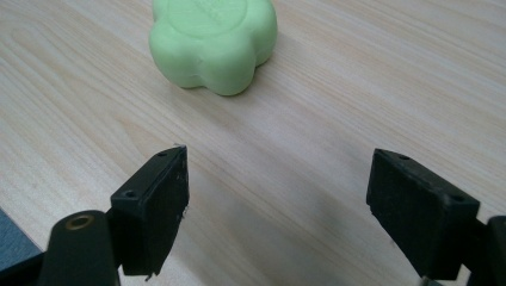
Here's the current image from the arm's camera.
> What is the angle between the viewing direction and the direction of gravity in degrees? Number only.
20
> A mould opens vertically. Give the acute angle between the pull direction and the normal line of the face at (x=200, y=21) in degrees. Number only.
0
